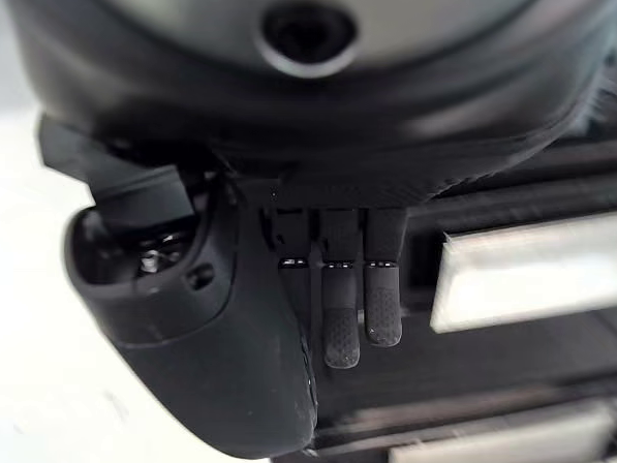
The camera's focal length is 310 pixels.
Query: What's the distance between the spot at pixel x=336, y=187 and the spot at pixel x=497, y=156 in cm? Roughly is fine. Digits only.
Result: 3
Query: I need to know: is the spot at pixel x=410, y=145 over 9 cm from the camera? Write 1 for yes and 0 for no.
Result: 0
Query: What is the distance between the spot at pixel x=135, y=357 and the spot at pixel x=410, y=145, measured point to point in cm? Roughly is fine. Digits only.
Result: 7
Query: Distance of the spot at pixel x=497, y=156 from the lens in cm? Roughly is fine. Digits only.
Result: 6
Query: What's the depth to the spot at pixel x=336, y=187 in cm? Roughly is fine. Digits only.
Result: 7
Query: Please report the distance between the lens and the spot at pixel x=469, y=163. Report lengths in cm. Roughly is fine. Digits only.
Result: 6
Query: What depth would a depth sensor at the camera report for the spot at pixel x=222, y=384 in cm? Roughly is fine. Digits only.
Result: 7
